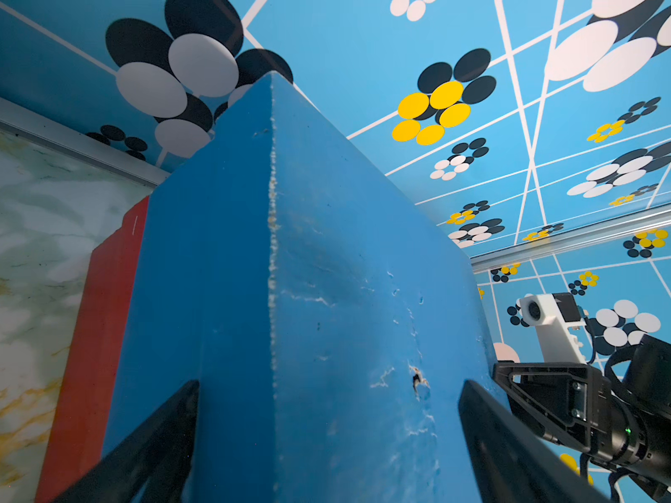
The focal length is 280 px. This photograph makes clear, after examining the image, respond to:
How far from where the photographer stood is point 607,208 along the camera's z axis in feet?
1.913

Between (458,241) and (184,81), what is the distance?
0.603 meters

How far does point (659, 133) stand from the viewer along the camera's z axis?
381mm

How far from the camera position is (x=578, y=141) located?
1.242ft

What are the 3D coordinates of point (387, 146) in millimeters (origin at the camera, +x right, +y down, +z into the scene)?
(64, -123, 348)

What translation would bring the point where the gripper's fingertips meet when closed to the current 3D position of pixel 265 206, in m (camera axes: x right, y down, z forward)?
(-0.021, -0.060, 0.000)

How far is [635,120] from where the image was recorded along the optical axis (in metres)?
0.352

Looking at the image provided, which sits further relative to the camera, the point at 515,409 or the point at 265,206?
the point at 515,409

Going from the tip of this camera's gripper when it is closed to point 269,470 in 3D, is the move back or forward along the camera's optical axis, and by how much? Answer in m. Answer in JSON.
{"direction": "back", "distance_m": 0.025}

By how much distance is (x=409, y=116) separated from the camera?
1.012ft

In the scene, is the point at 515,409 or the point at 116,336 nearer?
the point at 116,336

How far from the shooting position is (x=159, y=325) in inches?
4.91

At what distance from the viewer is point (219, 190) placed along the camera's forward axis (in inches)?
4.79

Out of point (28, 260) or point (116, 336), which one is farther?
point (28, 260)

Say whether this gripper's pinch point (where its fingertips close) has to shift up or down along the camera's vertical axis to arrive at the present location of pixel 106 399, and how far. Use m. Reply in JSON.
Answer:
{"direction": "down", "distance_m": 0.027}

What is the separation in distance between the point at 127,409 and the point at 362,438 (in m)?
0.104

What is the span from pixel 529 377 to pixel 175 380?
32.5 cm

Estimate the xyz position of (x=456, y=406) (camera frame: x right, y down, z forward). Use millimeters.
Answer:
(75, 91, 184)

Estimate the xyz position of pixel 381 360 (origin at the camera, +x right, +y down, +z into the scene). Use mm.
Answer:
(20, 44, 126)

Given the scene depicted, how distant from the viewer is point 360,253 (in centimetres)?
13.8

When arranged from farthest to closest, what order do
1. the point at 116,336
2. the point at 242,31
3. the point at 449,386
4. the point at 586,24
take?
the point at 586,24 → the point at 242,31 → the point at 449,386 → the point at 116,336

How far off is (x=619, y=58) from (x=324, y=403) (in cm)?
39.3

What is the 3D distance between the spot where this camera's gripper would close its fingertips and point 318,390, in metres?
0.009

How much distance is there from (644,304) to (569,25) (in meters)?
0.635

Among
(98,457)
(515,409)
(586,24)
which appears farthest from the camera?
(515,409)

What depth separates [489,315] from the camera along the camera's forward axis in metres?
0.773

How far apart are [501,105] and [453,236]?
345 mm
